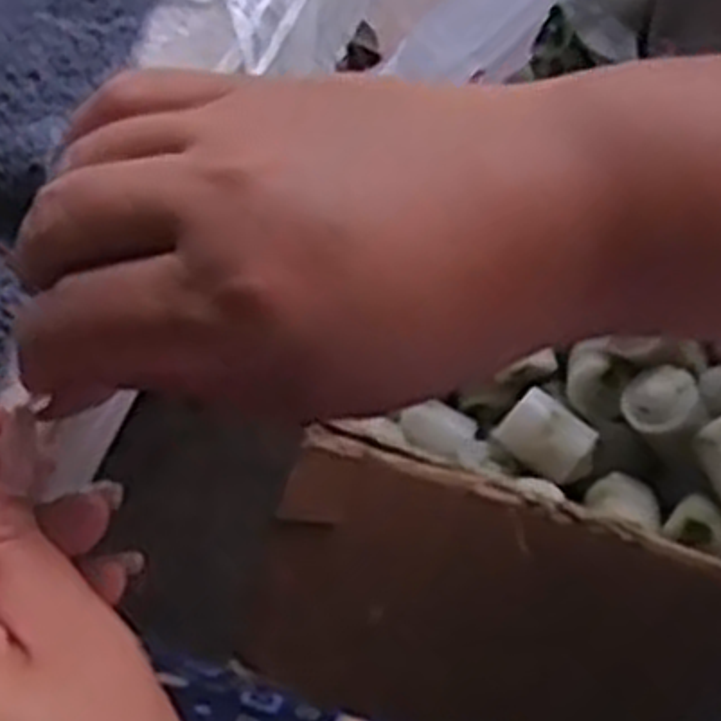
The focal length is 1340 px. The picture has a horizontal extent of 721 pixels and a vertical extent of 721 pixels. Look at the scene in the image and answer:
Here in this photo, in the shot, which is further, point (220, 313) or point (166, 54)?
point (166, 54)

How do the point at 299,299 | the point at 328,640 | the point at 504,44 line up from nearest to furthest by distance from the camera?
the point at 299,299 < the point at 504,44 < the point at 328,640

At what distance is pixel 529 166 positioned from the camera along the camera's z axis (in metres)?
0.26

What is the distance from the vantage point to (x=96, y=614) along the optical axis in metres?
0.26

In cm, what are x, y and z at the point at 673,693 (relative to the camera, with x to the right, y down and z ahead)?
(14.7, 15.5, 65.9)

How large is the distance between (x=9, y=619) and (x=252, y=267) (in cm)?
8.4

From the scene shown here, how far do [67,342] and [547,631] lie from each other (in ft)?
1.43

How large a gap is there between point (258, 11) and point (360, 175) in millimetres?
132

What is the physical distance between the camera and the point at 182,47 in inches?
13.78

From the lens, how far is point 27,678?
9.55 inches

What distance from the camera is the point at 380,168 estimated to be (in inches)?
9.76

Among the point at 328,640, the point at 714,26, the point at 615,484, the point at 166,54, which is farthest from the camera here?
the point at 714,26

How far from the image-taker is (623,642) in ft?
2.14

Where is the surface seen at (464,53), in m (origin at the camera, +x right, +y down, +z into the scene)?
(0.043, -0.127, 0.544)

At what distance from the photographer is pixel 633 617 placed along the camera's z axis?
64.6 centimetres

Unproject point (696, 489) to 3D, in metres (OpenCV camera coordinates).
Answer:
(0.172, 0.065, 0.708)

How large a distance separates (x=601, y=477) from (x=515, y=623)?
0.346 feet

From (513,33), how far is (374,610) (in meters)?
0.27

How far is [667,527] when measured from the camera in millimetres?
694

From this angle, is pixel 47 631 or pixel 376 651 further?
pixel 376 651

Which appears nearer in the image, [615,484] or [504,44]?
[504,44]

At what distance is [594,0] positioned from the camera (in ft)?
2.50

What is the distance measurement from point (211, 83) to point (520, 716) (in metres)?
0.47
